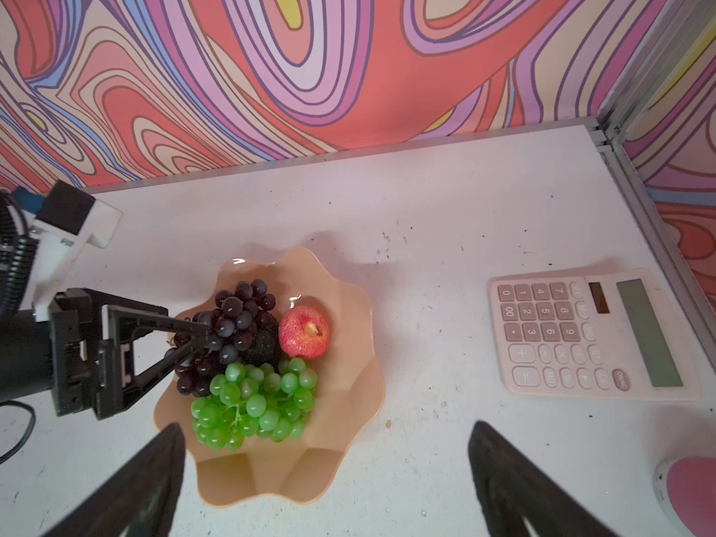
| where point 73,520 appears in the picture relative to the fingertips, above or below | Below |
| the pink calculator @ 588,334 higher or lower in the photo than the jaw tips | Higher |
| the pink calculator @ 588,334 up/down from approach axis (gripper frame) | Down 12 centimetres |
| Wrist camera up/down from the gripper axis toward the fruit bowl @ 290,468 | Down |
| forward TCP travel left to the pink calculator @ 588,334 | 20 centimetres |
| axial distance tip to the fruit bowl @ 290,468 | 12 centimetres |
